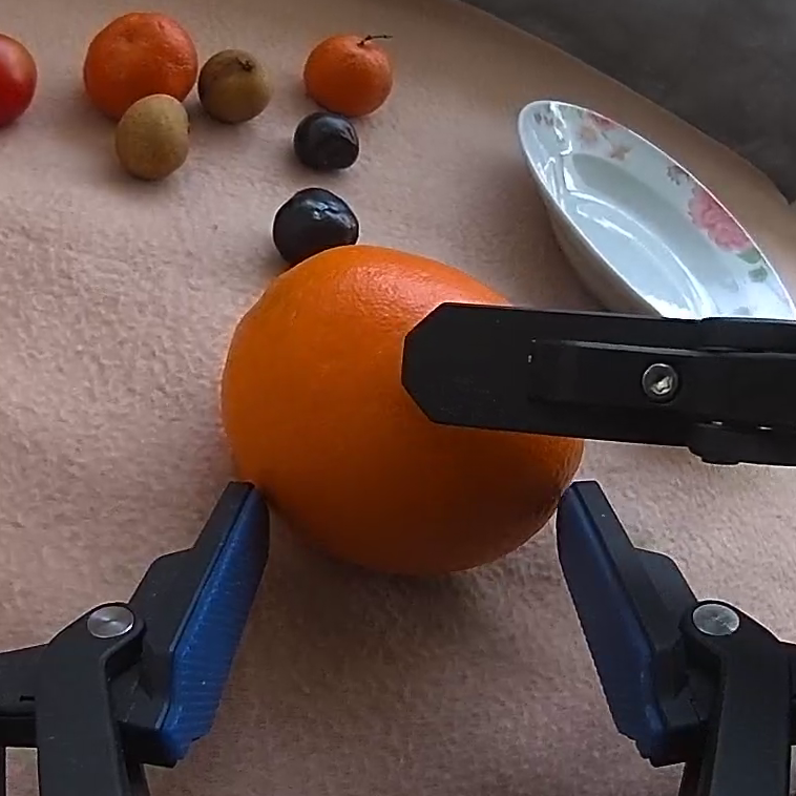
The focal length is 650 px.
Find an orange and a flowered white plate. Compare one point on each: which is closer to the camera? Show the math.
Orange: at (388, 490), depth: about 10.8 cm
Flowered white plate: at (645, 234), depth: about 32.4 cm
Comparison: 10.8 < 32.4
Answer: orange
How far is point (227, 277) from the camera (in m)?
0.174
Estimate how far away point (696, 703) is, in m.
0.065
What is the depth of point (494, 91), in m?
0.353
